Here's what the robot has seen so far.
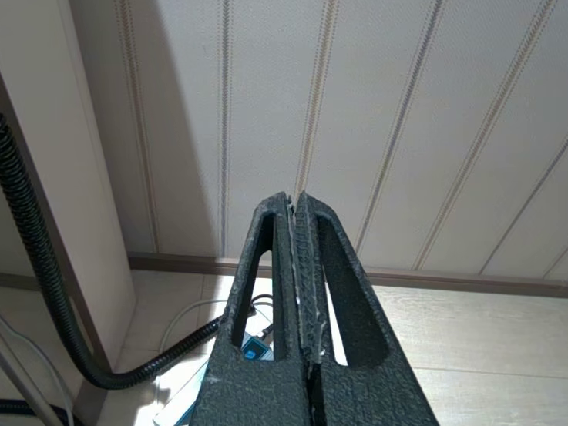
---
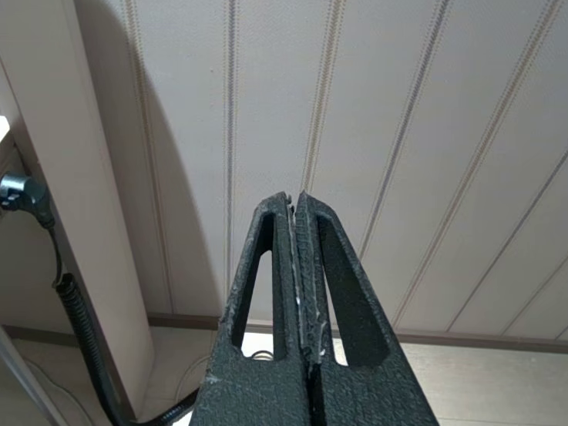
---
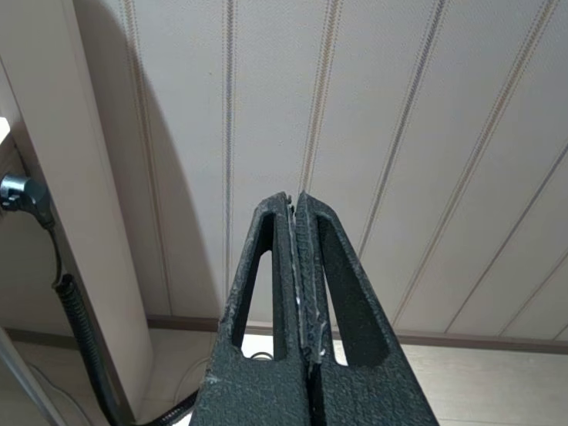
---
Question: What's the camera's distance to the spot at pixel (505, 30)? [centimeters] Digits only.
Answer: 63.8

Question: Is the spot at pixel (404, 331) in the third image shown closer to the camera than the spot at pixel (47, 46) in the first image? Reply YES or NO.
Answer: NO

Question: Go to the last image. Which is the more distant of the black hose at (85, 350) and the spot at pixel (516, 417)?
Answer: spot at pixel (516, 417)

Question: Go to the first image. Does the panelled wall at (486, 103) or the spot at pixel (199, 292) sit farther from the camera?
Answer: spot at pixel (199, 292)

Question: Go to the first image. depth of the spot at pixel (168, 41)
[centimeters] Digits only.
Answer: 65.0

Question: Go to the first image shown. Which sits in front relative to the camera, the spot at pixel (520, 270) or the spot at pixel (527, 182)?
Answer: spot at pixel (527, 182)

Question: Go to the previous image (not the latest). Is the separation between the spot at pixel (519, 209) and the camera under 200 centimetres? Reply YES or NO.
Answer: YES

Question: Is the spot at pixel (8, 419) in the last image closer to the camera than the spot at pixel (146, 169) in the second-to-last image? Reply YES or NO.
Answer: NO

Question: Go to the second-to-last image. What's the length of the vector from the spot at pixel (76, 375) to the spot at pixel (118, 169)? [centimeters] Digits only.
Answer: 56.7

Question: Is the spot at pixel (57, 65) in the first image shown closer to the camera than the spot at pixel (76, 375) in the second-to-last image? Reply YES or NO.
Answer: YES

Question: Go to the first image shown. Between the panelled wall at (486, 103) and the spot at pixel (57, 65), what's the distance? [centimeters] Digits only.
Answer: 56.1

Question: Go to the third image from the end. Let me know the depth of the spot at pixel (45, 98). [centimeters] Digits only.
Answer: 50.8

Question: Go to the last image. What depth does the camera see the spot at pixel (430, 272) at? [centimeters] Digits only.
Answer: 100.3

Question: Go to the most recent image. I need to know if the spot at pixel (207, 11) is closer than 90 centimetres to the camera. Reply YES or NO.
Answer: YES

